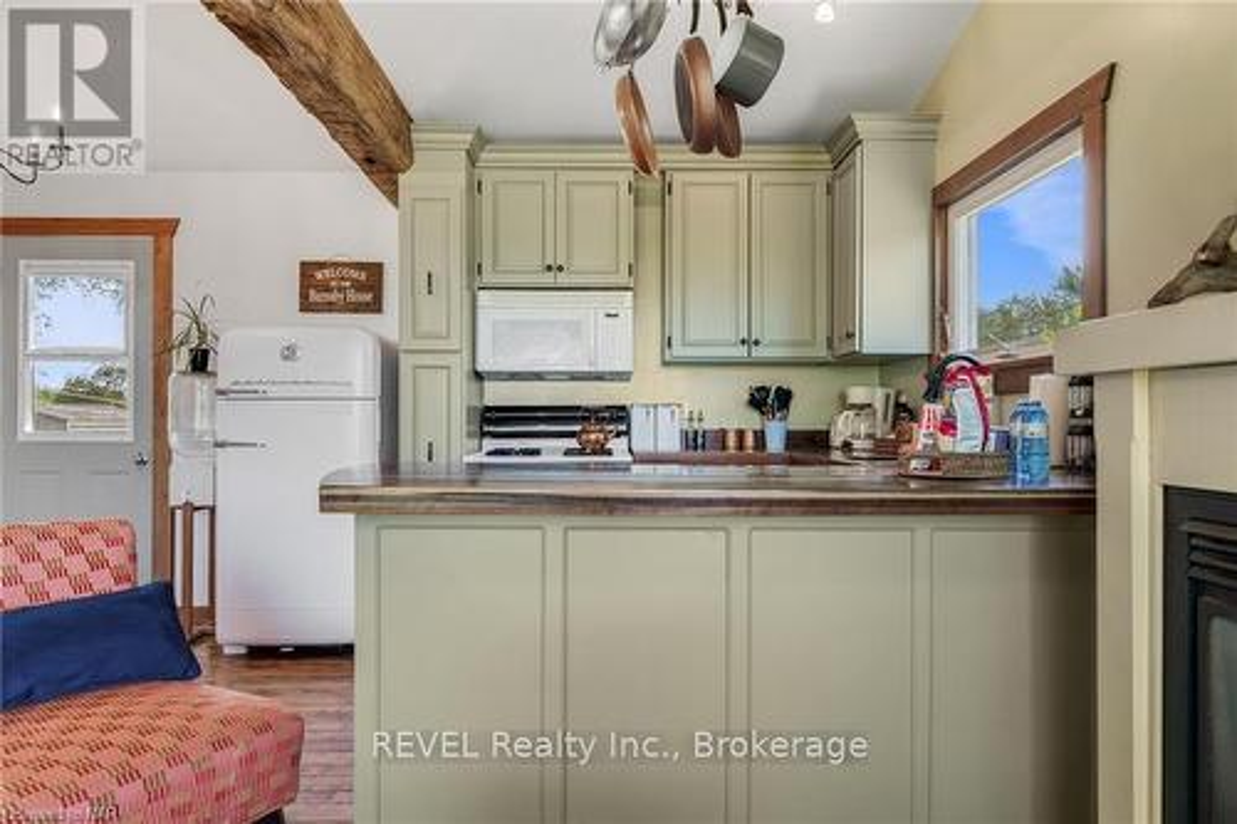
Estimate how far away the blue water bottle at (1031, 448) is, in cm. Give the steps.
Edges: (1029, 399), (1032, 485)
Real size ≈ 20.3 cm
Apparent size = √((1032 − 1029)² + (485 − 399)²) = 86 px
Focal length ≈ 770 px
Distance from the camera = focal length × real size / apparent size = 770 × 20.3 / 86 = 181.8 cm
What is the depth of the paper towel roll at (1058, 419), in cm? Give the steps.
Edges: (1049, 373), (1052, 465)
Real size ≈ 26.1 cm
Apparent size = √((1052 − 1049)² + (465 − 373)²) = 92 px
Distance from the camera = focal length × real size / apparent size = 770 × 26.1 / 92 = 218.4 cm
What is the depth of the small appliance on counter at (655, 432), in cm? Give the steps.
Edges: (629, 429), (682, 428)
Real size ≈ 27.4 cm
Apparent size = √((682 − 629)² + (429 − 428)²) = 53 px
Distance from the camera = focal length × real size / apparent size = 770 × 27.4 / 53 = 398.1 cm
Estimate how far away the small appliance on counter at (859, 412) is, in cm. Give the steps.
Edges: (831, 421), (893, 421)
Real size ≈ 31.0 cm
Apparent size = 893 − 831 = 62 px
Distance from the camera = focal length × real size / apparent size = 770 × 31.0 / 62 = 385.0 cm
